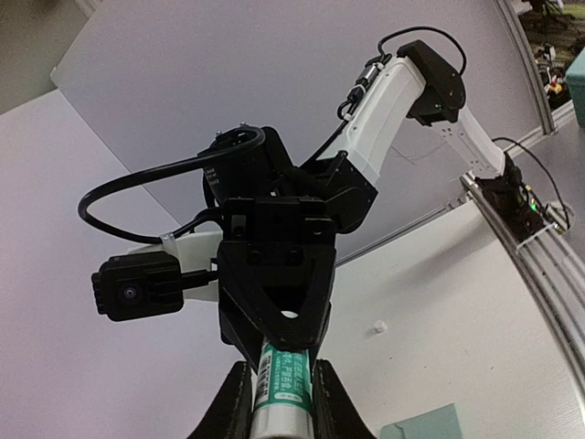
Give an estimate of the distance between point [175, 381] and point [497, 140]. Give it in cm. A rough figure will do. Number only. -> 100
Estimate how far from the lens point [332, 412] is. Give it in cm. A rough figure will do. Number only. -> 6
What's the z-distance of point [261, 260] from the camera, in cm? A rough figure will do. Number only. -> 17
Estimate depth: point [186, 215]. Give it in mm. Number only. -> 881
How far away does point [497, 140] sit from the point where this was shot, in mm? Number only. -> 668
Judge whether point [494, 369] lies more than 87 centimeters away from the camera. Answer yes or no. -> No
